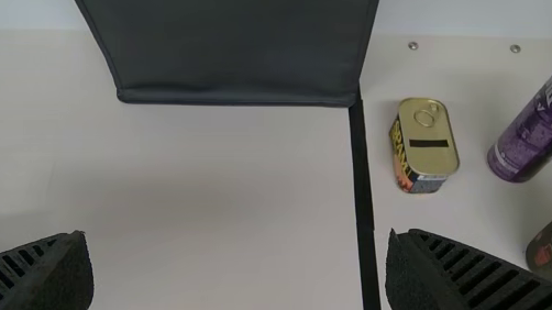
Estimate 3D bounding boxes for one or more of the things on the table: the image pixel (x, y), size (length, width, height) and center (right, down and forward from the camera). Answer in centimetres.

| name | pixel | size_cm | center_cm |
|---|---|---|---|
| gold tin can | [424, 153] | [10.3, 6.1, 4.8] | [16.1, -0.6, 49.5] |

